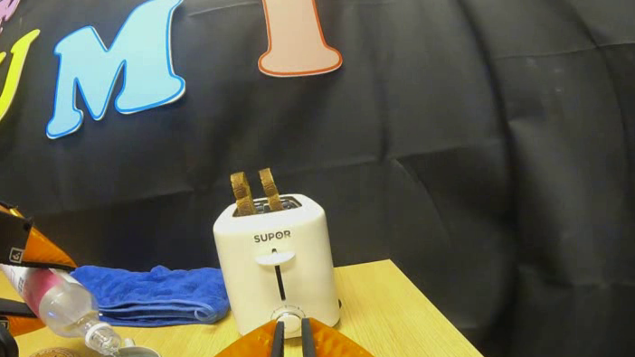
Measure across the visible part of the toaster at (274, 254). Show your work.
Real span ≈ 11.7 cm
Edge pixels: (220, 263), (330, 245)
Apparent span = √((330 − 220)² + (263 − 245)²) = 111 px
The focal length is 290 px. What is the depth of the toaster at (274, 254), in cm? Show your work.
Depth = focal length × real span / apparent span = 290 × 11.7 / 111 = 30.6 cm
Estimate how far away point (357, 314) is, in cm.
33.4
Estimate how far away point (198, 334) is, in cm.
32.8
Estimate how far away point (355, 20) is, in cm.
49.0
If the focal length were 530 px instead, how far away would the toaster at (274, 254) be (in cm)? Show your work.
Depth = focal length × real span / apparent span = 530 × 11.7 / 111 = 55.9 cm
